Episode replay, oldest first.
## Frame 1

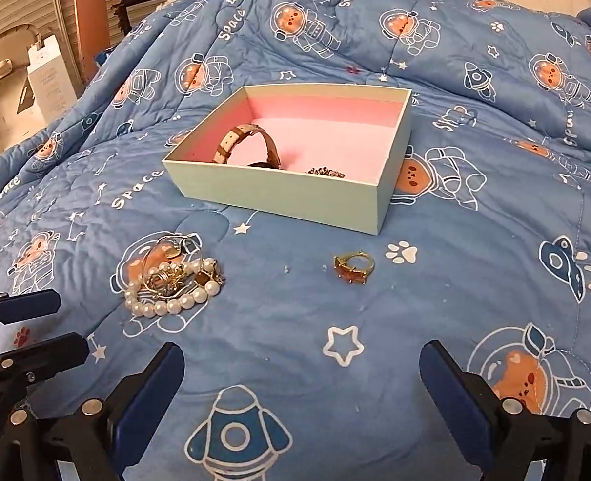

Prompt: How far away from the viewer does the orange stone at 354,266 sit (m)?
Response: 0.186 m.

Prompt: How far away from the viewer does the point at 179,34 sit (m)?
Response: I'd estimate 0.414 m.

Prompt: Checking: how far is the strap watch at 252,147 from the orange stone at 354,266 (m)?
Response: Straight line: 0.199 m.

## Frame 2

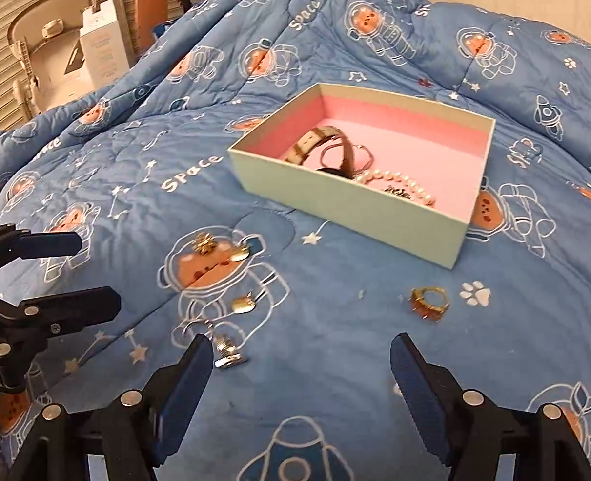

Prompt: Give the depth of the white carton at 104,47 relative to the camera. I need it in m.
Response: About 0.551 m.

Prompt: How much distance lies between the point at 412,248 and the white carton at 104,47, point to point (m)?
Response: approx 0.864 m

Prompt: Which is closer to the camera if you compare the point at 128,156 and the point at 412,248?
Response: the point at 412,248

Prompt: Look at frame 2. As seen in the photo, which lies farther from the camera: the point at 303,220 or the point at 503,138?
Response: It would be the point at 503,138.

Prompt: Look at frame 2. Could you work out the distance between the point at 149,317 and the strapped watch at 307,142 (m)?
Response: Roughly 0.169 m in a straight line.

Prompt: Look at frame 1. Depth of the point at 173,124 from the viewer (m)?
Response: 0.438 m.

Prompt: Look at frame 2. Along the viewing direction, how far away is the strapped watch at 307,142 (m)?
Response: It's roughly 0.221 m from the lens.

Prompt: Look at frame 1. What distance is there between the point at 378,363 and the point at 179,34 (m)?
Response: Looks like 0.569 m.

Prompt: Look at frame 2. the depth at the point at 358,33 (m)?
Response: Around 0.407 m.

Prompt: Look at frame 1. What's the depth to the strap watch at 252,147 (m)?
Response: Its depth is about 0.320 m.

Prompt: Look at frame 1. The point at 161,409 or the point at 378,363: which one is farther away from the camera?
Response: The point at 378,363 is deeper.

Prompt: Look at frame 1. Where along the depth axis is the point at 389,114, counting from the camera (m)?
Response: Depth: 0.280 m.

